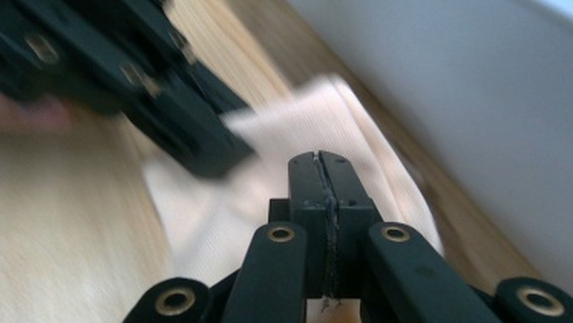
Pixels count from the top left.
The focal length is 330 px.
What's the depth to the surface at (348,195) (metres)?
0.074 metres
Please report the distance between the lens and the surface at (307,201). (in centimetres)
7.3 centimetres
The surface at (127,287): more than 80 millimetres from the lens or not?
yes
